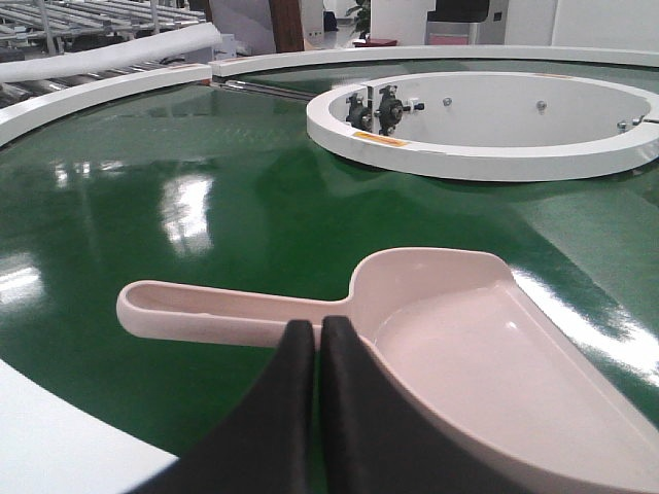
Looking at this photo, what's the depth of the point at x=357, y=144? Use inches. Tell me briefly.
Roughly 27.4 in from the viewpoint.
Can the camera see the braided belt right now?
no
